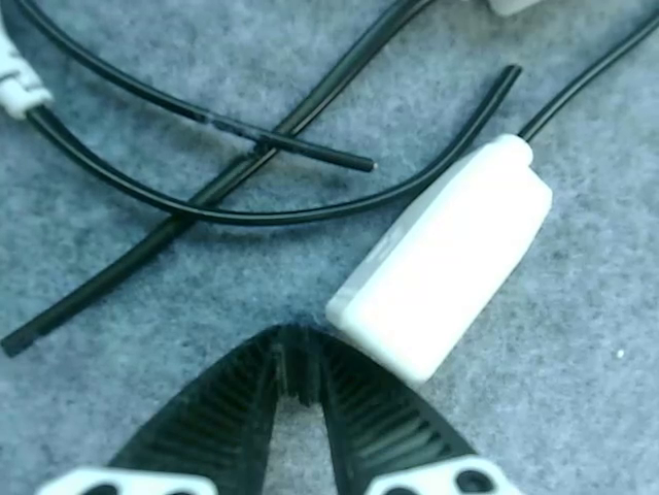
(1) Depth to the white socket block at x=443, y=268, please. Use centimeters.
Solution: 8.4 centimeters
(2) Depth to pixel x=441, y=79, please. Use centimeters.
Solution: 11.0 centimeters
(3) Depth to pixel x=349, y=138, please. Use centimeters.
Solution: 11.0 centimeters
(4) Depth to pixel x=287, y=246, please. Use centimeters.
Solution: 11.3 centimeters
(5) Depth to pixel x=393, y=178, please. Use centimeters.
Solution: 11.3 centimeters
